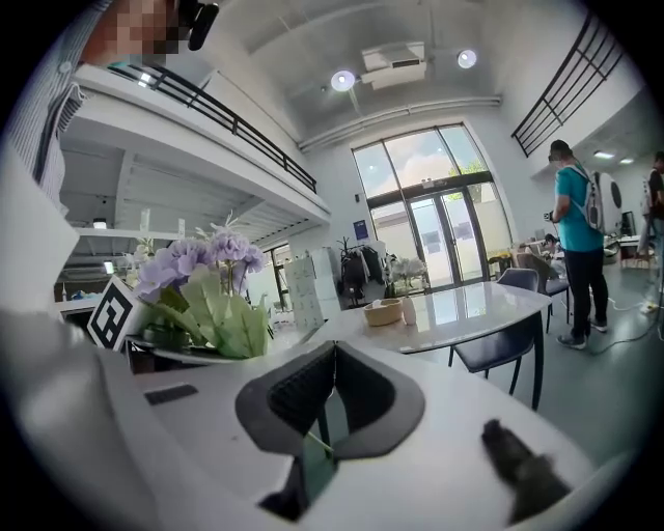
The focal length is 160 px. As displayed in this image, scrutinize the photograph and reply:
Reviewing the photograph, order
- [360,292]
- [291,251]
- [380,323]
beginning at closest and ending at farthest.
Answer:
[380,323]
[360,292]
[291,251]

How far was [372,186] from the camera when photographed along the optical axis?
4.072 metres

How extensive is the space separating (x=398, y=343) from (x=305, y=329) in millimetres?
3988

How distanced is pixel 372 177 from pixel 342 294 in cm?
332.5

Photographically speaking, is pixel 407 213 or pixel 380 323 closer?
pixel 380 323

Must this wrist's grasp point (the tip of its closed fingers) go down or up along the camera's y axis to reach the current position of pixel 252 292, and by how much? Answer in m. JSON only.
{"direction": "down", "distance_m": 1.013}

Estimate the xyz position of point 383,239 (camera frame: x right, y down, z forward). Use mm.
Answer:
(1308, -700, 4073)

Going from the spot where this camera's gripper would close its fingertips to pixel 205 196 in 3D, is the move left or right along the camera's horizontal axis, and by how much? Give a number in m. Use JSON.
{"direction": "left", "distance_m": 2.218}

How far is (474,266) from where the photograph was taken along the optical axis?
3.390 metres

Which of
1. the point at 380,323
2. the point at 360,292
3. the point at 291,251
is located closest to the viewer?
the point at 380,323

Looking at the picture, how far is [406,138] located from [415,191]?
1.854 meters

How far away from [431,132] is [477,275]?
4447 millimetres

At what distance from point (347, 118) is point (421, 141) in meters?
2.346

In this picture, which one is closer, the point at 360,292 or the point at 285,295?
the point at 360,292

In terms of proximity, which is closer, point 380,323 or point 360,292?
point 380,323

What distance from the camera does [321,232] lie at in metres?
4.353

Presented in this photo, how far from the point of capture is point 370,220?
3931 mm

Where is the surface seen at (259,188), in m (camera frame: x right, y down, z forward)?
(-1.151, -1.189, 2.152)

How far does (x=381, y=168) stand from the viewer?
3993 millimetres

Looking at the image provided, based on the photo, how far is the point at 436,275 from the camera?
12.284ft

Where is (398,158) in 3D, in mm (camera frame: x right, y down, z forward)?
(1859, -3096, 3841)

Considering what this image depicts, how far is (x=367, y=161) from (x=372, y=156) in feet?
0.779

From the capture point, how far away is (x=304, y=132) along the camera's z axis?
3.996 metres

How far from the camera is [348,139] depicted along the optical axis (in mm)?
3976

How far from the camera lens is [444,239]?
3.631m

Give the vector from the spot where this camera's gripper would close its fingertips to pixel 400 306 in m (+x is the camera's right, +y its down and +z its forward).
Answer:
(0.370, 0.173, 0.700)

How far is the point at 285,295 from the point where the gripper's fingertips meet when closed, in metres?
5.416
